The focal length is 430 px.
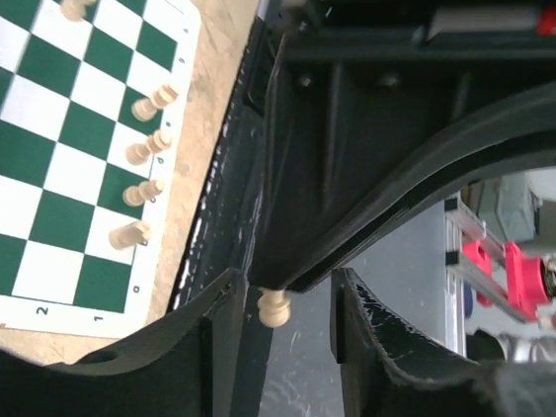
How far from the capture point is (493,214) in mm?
2046

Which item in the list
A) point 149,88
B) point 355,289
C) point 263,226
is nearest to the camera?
point 355,289

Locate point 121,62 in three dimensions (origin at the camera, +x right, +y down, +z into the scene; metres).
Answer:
(-0.132, -0.124, 0.371)

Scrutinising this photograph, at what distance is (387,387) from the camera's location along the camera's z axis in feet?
0.209

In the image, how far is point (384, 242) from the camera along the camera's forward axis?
2.009 feet

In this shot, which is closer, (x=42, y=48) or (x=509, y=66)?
(x=509, y=66)

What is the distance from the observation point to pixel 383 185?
0.125 metres

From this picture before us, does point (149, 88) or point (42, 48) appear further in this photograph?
point (149, 88)

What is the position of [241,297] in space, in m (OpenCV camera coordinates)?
(-0.012, 0.031, 0.149)

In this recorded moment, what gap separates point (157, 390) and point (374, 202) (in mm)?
82

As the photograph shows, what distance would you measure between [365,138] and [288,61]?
3.6 cm

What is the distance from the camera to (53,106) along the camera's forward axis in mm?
323

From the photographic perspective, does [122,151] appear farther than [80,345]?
Yes

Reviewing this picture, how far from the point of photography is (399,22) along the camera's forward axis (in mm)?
124

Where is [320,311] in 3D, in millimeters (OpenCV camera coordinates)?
(49, 116, 477)

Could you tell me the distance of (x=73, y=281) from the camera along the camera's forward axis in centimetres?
30.7

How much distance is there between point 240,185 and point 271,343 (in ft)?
0.522

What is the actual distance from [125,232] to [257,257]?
0.198 metres

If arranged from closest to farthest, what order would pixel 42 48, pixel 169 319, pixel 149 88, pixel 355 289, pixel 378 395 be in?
pixel 378 395 → pixel 169 319 → pixel 355 289 → pixel 42 48 → pixel 149 88

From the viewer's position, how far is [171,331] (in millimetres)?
91

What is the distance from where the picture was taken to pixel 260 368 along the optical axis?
399mm

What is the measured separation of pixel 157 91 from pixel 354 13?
24.2 cm
